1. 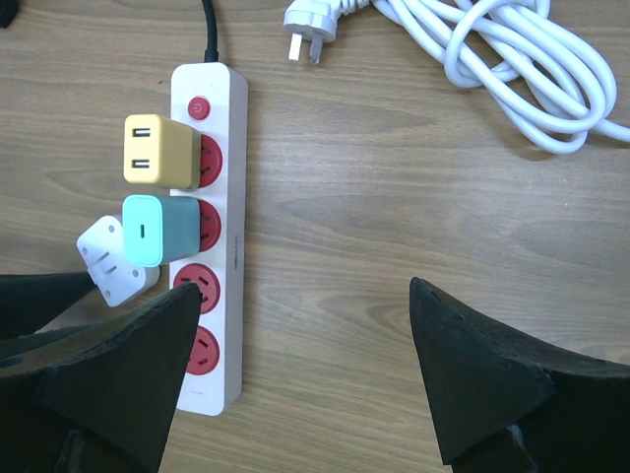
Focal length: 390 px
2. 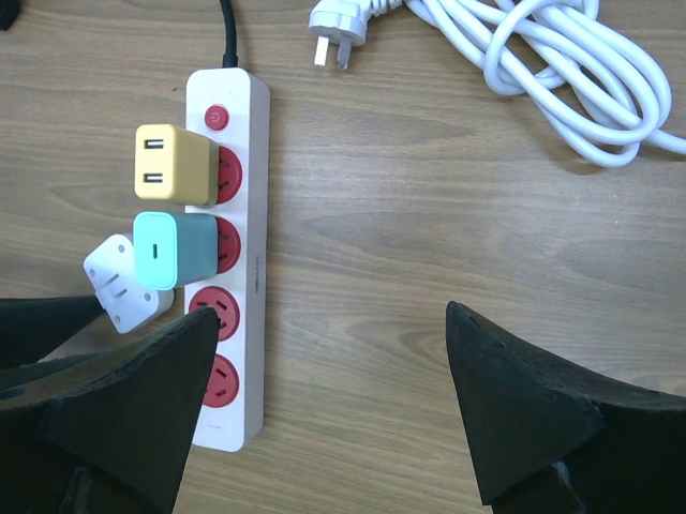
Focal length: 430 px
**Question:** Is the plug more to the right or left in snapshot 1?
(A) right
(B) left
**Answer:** B

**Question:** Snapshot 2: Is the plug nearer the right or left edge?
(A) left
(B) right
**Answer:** A

